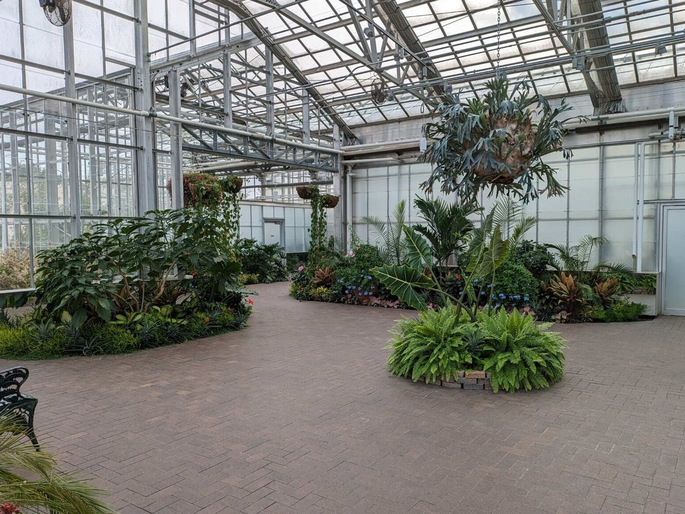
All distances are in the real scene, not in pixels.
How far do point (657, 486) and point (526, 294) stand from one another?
267 inches

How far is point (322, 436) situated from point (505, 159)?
2724mm

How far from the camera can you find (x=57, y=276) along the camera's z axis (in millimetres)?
7309

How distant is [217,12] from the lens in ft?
37.1

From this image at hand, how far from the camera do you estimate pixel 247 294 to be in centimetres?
985

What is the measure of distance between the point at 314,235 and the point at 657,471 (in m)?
11.6

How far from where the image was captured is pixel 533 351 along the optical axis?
5596 millimetres

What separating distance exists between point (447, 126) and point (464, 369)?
2582 mm

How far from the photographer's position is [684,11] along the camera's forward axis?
950 centimetres

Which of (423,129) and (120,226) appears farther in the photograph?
(120,226)

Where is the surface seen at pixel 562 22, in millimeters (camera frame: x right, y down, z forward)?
(3452, -3693, 8121)

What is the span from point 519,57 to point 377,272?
26.6ft

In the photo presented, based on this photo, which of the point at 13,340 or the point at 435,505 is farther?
the point at 13,340

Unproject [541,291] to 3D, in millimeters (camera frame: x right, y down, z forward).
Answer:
(3989, 696, 10288)

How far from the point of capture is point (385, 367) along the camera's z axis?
6.41m

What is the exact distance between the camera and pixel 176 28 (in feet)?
34.9

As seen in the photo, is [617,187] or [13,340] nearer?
[13,340]

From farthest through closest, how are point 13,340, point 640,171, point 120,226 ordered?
point 640,171 → point 120,226 → point 13,340

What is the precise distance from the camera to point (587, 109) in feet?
40.3

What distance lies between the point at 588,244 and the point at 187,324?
29.3ft

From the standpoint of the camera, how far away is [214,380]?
591 cm

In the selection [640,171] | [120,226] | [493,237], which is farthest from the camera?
[640,171]

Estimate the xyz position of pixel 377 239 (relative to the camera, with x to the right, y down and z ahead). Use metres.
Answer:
(1.03, -0.52, 15.34)
